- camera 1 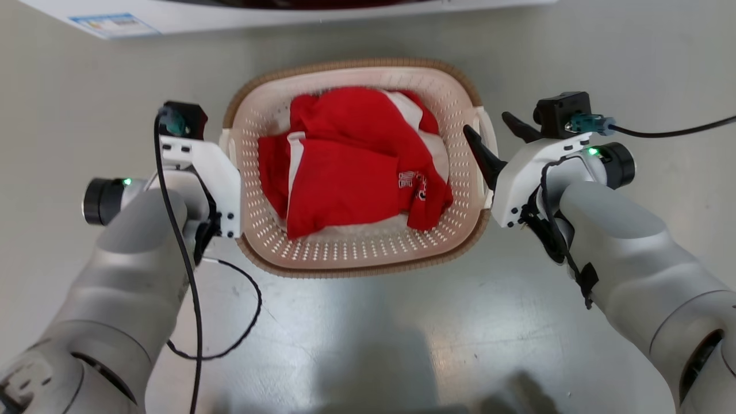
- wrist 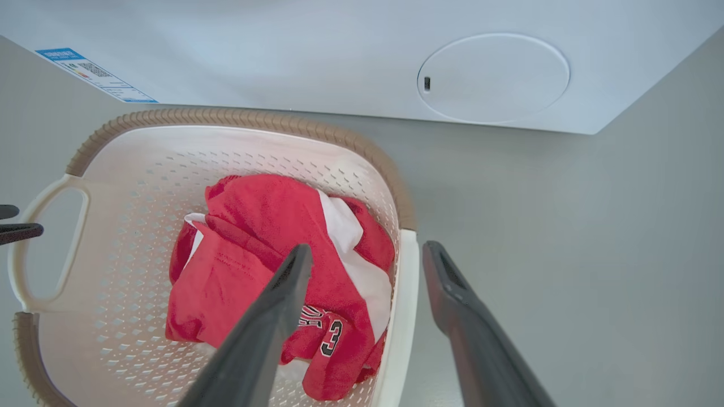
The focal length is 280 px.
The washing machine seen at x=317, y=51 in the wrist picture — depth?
200 mm

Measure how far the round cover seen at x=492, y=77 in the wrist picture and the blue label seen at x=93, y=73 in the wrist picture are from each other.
427 mm

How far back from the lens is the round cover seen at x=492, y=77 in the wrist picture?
191 mm

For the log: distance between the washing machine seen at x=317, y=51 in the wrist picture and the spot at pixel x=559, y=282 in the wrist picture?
306 mm

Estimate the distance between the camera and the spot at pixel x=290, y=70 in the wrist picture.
230 mm

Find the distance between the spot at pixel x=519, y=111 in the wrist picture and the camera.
226 mm

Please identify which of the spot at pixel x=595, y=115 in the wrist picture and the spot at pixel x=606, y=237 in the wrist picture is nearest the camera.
The spot at pixel x=595, y=115 in the wrist picture

